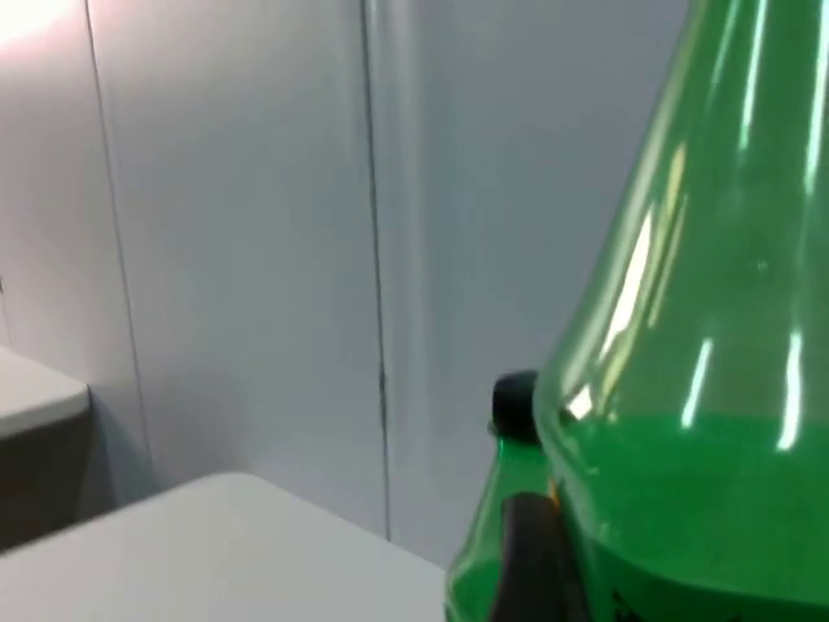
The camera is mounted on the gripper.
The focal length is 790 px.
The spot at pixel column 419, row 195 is 0.287 m above the table.
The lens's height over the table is 0.350 m.
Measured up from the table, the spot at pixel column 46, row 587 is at 0.000 m.
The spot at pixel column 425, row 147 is 0.317 m above the table.
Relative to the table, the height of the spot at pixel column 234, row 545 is 0.000 m.
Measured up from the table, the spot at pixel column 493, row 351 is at 0.194 m.
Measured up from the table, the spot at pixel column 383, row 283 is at 0.223 m.
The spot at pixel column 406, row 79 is 0.358 m above the table.
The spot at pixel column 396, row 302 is 0.212 m above the table.
